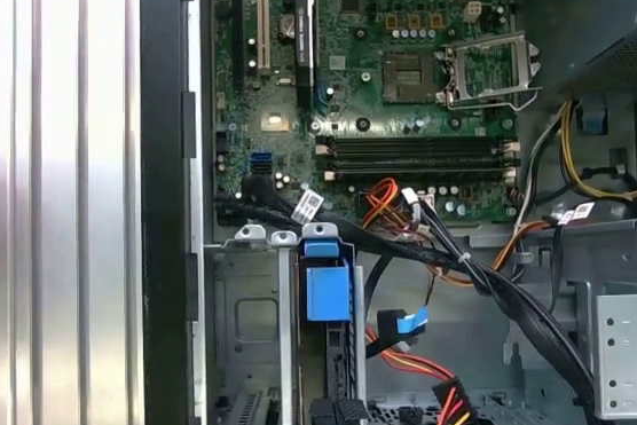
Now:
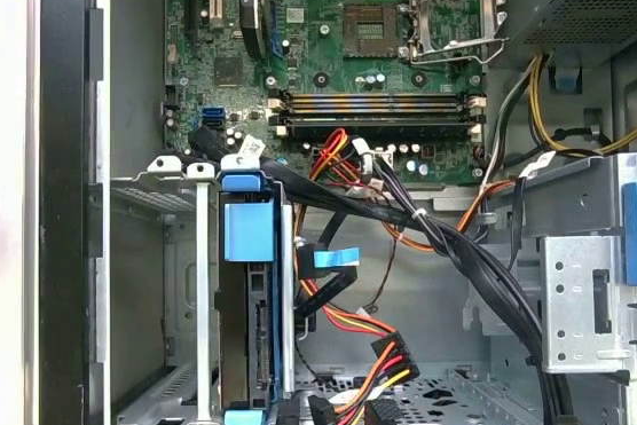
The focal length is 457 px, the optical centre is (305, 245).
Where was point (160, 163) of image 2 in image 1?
[246, 231]
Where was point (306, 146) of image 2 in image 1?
[351, 189]
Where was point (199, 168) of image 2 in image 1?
[282, 236]
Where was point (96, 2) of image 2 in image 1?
[188, 86]
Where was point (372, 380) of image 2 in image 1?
out of view
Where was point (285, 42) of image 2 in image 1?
[330, 90]
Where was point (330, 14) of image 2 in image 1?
[370, 61]
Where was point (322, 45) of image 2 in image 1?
[363, 91]
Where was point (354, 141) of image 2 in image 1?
[403, 191]
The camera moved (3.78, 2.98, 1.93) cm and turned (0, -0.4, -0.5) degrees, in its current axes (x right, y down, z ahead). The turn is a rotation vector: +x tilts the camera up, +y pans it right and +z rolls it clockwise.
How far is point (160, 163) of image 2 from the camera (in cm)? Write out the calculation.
In image 1: (246, 231)
Lens distortion: small
Without the rotation = (246, 231) rotated by (0, 0.4, 0.5) degrees = (249, 231)
Parallax in x = 249 - 160 = 89 px
Pixels from centre = 249 - 305 = -56 px
Depth = (focal length * move right - pixels from centre * move ahead) / parallax = (457 * 3.78 - (-56) * 1.93) / 89 = (1727.46 - (-108.08)) / 89 = 1835.54 / 89 = 20.6 cm
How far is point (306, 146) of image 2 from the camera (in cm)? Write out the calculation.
In image 1: (351, 189)
Lens distortion: small
Without the rotation = (351, 189) rotated by (0, 0.4, 0.5) degrees = (355, 189)
Parallax in x = 355 - 306 = 49 px
Pixels from centre = 355 - 305 = 50 px
Depth = (focal length * move right - pixels from centre * move ahead) / parallax = (457 * 3.78 - 50 * 1.93) / 49 = (1727.46 - 96.5) / 49 = 1630.96 / 49 = 33.3 cm
